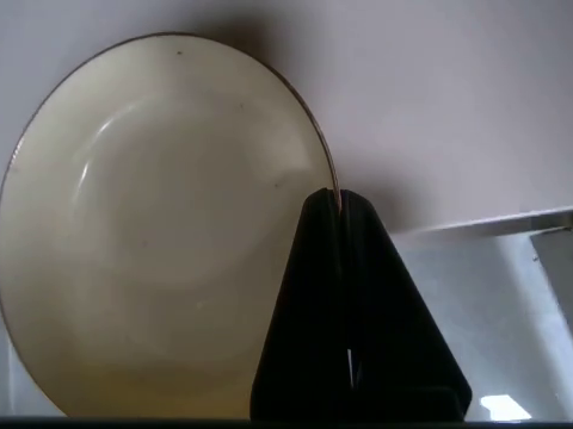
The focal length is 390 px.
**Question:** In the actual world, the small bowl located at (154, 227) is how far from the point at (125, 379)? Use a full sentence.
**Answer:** The estimated distance from the point at (125, 379) to the small bowl located at (154, 227) is 7 cm.

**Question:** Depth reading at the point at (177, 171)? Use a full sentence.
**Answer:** As far as I can tell, the point at (177, 171) is 18 cm from the camera.

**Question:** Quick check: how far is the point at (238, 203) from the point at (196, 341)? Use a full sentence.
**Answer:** Measured point to point, the point at (238, 203) and the point at (196, 341) are 6 cm apart.

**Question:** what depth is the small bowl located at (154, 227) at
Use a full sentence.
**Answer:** The distance from the camera to the small bowl located at (154, 227) is 19 cm.

